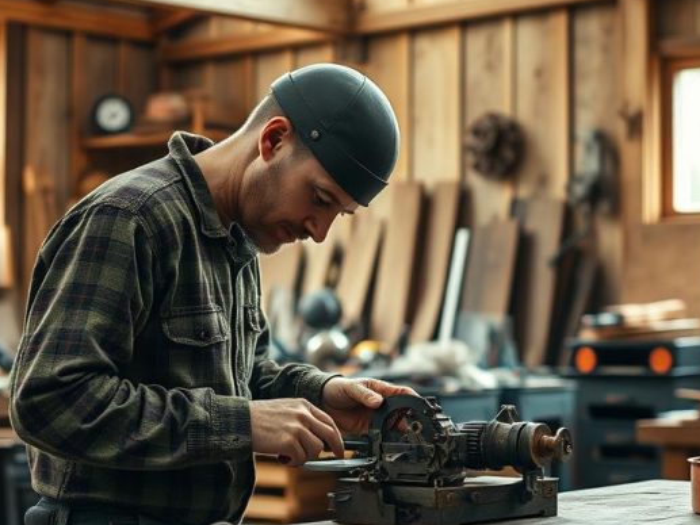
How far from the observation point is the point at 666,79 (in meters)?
7.85

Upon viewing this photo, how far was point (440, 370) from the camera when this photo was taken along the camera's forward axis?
696 centimetres

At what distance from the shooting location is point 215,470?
7.64 feet

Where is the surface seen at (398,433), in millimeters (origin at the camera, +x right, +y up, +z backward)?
(71, -248, -2324)

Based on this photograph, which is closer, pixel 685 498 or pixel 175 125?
pixel 685 498

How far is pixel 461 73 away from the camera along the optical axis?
8590mm

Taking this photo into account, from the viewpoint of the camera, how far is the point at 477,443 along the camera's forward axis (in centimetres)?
233

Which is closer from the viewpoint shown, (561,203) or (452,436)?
(452,436)

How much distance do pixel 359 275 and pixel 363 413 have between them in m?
6.16

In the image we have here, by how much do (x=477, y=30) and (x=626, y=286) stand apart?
1.74 metres

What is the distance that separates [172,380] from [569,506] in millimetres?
659

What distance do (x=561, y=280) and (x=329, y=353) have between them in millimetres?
1393

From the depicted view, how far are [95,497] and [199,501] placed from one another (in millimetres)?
153

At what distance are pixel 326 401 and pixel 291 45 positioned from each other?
6.99m

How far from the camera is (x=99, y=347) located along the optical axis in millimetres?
2176

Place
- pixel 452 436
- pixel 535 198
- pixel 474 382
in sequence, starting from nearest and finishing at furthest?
pixel 452 436 → pixel 474 382 → pixel 535 198

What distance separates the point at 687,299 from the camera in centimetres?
743

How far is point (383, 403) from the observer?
2.43m

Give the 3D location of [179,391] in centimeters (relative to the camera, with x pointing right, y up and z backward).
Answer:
(-23, -18, -222)

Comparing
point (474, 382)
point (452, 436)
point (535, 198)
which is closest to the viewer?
point (452, 436)

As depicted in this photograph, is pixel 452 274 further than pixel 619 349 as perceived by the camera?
Yes

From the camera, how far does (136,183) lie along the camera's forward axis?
2.32 meters

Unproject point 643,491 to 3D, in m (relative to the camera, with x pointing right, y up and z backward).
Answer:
(0.50, -0.39, -2.73)
